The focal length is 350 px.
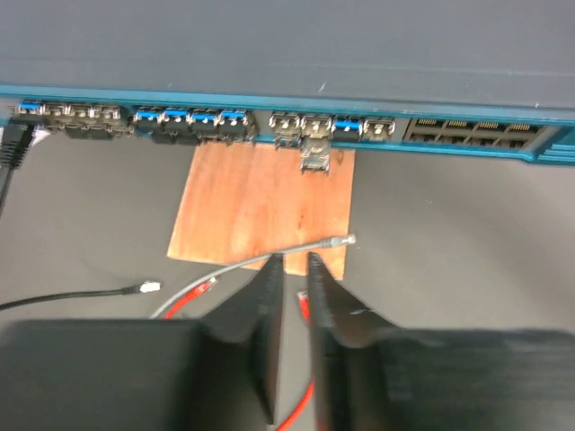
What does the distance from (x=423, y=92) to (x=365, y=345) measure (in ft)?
0.456

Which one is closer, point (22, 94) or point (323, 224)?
point (22, 94)

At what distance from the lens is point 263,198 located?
460 mm

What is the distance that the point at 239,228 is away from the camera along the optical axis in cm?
44.9

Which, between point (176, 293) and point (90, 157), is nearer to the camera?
point (176, 293)

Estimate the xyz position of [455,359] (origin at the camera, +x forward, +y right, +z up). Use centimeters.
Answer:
(3.2, 1.5, -1.3)

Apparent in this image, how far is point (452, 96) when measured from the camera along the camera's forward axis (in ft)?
0.488

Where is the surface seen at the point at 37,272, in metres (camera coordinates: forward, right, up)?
(0.465, -0.342, -0.076)

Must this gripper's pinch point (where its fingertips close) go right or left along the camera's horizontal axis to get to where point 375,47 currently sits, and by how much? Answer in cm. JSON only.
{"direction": "right", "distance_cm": 3.7}

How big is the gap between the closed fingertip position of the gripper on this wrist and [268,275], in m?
0.035

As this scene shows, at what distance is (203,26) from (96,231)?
39.6cm

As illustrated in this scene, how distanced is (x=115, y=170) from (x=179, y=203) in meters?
0.118

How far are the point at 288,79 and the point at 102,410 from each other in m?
0.152

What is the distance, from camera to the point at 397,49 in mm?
157

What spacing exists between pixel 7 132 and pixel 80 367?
226 millimetres

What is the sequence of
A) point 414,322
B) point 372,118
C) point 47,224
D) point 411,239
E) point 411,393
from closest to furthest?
point 411,393 → point 372,118 → point 414,322 → point 411,239 → point 47,224

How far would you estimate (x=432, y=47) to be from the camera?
15.6cm

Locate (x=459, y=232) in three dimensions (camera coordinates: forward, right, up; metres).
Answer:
(0.433, 0.208, -0.020)

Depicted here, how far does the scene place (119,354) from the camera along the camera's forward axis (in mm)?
33

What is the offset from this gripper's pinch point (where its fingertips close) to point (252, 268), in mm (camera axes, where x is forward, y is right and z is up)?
(289, -51, -46)

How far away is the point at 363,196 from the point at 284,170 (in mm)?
110

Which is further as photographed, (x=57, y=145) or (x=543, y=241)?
(x=57, y=145)

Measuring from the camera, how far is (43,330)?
0.034 metres

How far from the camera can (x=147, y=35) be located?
0.575 ft

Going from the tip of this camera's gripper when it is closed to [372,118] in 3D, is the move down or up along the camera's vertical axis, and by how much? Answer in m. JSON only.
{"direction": "up", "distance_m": 0.063}

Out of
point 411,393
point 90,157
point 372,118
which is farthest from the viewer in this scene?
point 90,157

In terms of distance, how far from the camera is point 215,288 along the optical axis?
435mm
